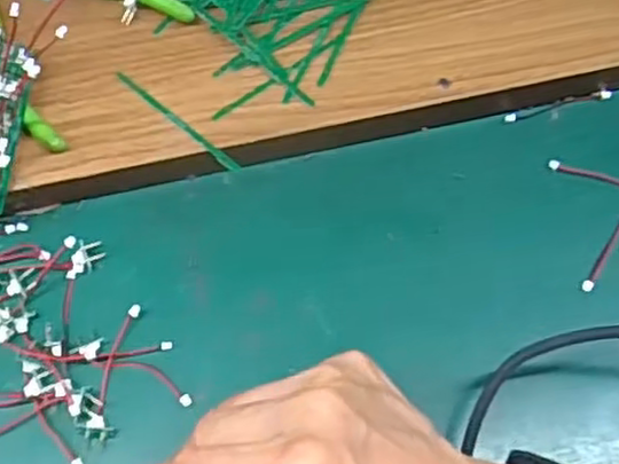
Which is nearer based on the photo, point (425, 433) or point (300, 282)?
point (425, 433)

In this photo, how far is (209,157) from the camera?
15.07 inches

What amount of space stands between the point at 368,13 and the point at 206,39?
0.286 feet

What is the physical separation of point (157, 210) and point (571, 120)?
221 mm

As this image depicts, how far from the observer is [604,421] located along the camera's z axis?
371 mm

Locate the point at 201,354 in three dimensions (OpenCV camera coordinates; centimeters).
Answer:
(-5.1, 5.7, 37.1)

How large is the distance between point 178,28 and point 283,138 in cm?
8.7

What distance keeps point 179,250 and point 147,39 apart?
0.115 meters

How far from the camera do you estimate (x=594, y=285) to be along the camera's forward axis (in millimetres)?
384

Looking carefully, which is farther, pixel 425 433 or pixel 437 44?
pixel 437 44

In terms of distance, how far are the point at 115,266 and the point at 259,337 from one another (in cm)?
8.0

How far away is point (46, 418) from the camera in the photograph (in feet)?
1.176

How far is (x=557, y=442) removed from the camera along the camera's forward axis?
365mm

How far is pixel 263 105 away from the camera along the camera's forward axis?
1.279ft

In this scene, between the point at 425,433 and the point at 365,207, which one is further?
the point at 365,207

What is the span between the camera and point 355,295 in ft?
1.262

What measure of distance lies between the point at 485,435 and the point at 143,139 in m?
0.210

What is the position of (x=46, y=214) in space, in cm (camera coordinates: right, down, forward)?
(-13.7, -0.9, 39.9)

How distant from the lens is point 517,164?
16.12 inches

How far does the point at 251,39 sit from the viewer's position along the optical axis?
0.402 metres

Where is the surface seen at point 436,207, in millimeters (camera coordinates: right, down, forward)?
(63, -13, 402)
